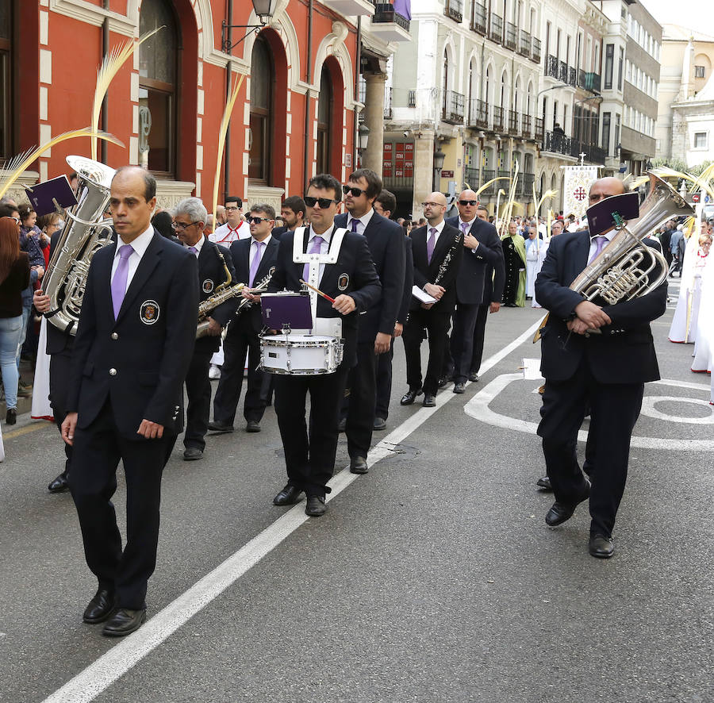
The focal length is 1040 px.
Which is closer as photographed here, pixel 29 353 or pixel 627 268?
pixel 627 268

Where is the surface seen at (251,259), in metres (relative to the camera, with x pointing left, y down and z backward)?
(0.94, -0.81, -9.27)

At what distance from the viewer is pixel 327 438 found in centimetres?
639

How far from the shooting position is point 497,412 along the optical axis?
986cm

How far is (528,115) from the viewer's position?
53031 millimetres

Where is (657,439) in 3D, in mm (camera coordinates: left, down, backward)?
(-2528, 738, -8773)

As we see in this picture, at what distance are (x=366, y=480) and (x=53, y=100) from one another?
8516 mm

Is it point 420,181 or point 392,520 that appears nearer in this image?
point 392,520

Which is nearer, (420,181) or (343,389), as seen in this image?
(343,389)

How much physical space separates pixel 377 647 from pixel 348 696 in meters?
0.47

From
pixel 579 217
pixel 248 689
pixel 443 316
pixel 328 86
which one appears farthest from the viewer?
pixel 579 217

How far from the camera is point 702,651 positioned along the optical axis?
14.4 feet

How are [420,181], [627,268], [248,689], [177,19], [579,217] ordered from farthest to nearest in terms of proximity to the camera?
[420,181]
[579,217]
[177,19]
[627,268]
[248,689]

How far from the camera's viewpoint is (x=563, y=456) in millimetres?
5840

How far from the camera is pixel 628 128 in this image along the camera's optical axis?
74188 mm

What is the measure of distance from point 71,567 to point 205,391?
2941 mm

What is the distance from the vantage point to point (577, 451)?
8.27 metres

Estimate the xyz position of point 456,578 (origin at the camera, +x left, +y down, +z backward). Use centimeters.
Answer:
(-50, 113, -521)

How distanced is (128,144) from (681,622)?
12.3m

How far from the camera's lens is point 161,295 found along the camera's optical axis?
14.3 ft

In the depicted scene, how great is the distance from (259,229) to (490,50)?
3988cm

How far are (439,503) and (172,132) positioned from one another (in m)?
12.1

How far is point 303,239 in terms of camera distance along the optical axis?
6.43 meters
